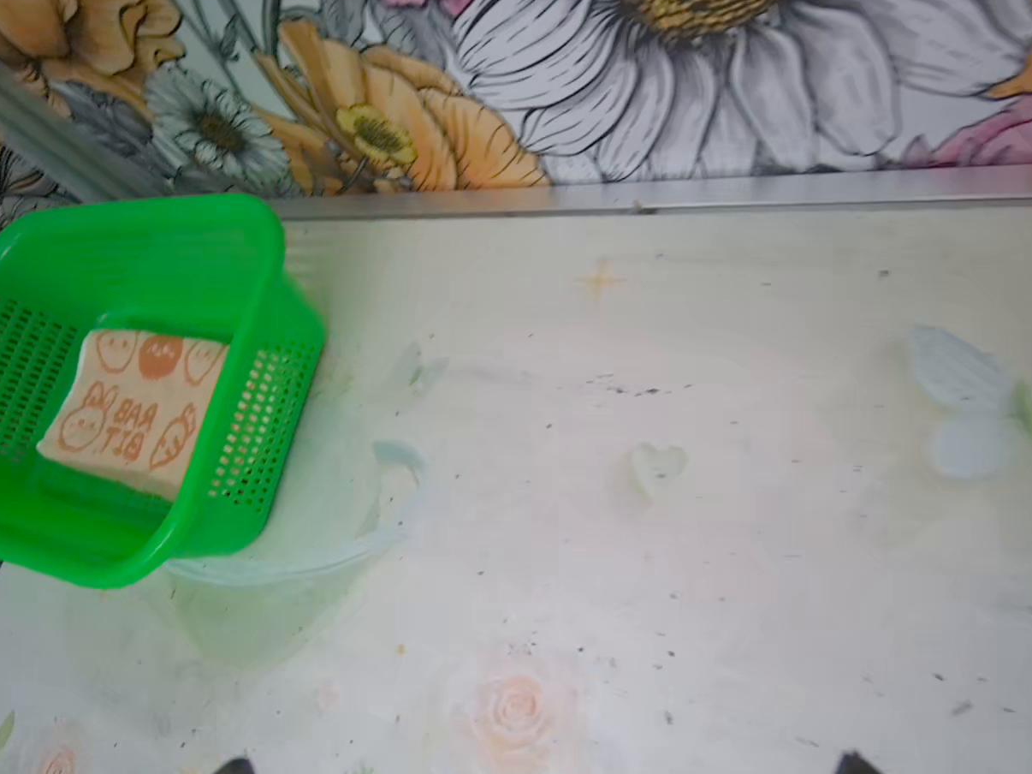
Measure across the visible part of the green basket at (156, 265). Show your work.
True span ≈ 26.6 cm
Opposite edges: (46, 572), (168, 199)
Span in the image = √((168 - 46)² + (572 - 199)²) = 392 px
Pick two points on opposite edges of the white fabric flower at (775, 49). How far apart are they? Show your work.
True span ≈ 31.5 cm
Opposite edges: (460, 49), (1030, 49)
Span in the image = 1030 - 460 = 570 px
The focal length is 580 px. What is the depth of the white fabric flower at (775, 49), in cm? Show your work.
Depth = focal length × true span / span in the image = 580 × 31.5 / 570 = 32.1 cm
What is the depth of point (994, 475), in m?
0.289
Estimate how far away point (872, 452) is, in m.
0.311
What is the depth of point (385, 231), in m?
0.492
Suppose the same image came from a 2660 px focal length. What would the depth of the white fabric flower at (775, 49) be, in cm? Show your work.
Depth = focal length × true span / span in the image = 2660 × 31.5 / 570 = 147.0 cm
